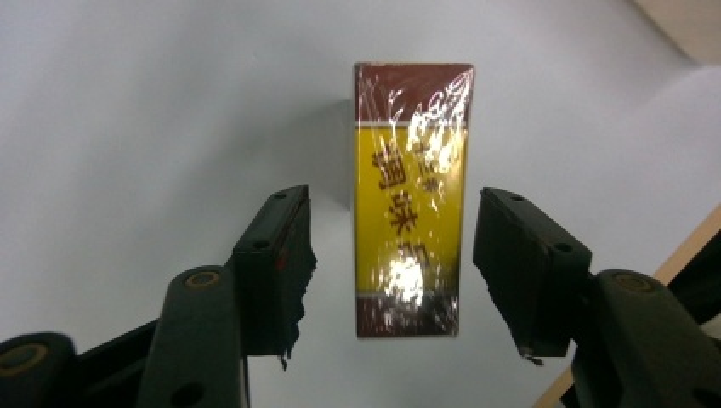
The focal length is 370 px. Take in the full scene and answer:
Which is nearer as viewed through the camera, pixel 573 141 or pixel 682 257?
pixel 573 141

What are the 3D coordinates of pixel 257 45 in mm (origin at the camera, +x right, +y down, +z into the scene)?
(-50, -77, 178)

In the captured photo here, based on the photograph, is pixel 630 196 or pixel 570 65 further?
pixel 630 196

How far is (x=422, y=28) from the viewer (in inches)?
7.13

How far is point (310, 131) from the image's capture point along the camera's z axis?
190 millimetres

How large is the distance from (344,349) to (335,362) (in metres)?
0.01

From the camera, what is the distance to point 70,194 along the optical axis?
7.48 inches

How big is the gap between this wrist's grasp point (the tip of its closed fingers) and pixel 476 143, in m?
0.11

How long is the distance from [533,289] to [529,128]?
0.15 m

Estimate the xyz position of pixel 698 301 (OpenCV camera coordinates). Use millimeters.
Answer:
(247, 71, 268)

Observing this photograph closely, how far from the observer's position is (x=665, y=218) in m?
0.21

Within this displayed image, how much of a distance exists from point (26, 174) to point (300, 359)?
0.18 metres

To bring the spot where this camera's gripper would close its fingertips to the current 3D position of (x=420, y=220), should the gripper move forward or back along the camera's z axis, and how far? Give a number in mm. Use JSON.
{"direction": "back", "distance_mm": 41}

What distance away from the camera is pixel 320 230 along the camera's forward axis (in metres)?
0.20

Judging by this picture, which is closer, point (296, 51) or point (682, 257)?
point (296, 51)

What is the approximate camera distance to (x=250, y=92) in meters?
0.18

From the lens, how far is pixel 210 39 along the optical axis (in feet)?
0.58

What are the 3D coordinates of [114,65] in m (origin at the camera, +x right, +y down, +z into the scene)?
(-0.119, -0.067, 0.176)

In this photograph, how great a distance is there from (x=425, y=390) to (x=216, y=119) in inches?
8.03

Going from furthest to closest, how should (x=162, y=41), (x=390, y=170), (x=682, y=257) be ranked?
(x=682, y=257) > (x=162, y=41) > (x=390, y=170)

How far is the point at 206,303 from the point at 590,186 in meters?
0.21

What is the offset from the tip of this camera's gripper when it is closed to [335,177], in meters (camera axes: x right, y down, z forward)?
(-0.023, -0.016, 0.085)

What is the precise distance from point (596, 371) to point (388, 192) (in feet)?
0.15

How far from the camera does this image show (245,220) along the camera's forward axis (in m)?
0.20

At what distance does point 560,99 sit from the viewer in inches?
7.63

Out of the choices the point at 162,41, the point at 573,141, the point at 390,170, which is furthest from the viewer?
the point at 573,141

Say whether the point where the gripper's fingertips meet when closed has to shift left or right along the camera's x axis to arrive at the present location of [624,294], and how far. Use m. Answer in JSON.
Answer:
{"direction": "right", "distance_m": 0.036}
